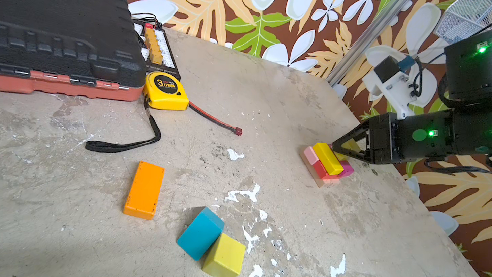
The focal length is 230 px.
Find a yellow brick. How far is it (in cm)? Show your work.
Pixel: (324, 152)
Edges: (318, 143), (338, 174)
Size in the image = √((338 - 318)² + (174 - 143)²) = 37 px
Real size ≈ 6.1 cm
Distance = focal length × real size / size in the image = 230 × 6.1 / 37 = 37.9 cm
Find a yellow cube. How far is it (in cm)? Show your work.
Pixel: (223, 263)
Edges: (210, 250), (241, 267)
Size in the image = √((241 - 210)² + (267 - 250)²) = 35 px
Real size ≈ 3.4 cm
Distance = focal length × real size / size in the image = 230 × 3.4 / 35 = 22.3 cm
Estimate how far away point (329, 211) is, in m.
0.39
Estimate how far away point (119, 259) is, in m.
0.20
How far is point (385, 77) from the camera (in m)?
0.34
